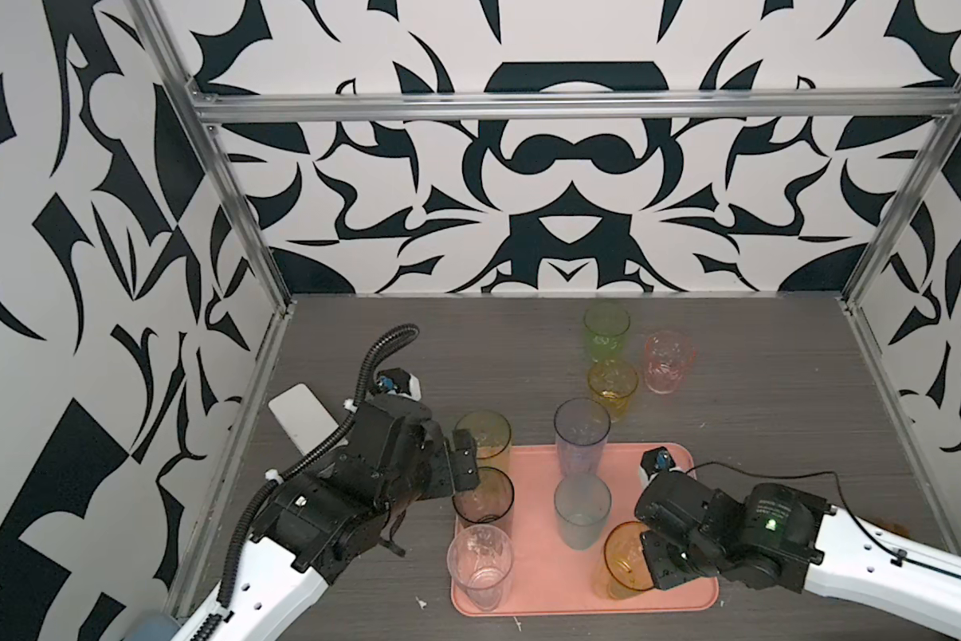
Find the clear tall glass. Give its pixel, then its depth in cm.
(480, 556), 82.8 cm
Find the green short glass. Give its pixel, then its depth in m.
(607, 323), 1.077 m
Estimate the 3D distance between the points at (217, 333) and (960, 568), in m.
1.113
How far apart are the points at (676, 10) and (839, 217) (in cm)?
52.2
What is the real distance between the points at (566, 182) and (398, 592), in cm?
73.9
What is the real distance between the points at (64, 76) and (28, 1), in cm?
7.8
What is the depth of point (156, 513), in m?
0.904
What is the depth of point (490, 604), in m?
0.834
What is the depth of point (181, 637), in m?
0.433
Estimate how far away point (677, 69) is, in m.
0.940
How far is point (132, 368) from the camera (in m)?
0.856
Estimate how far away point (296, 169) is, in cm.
106.3
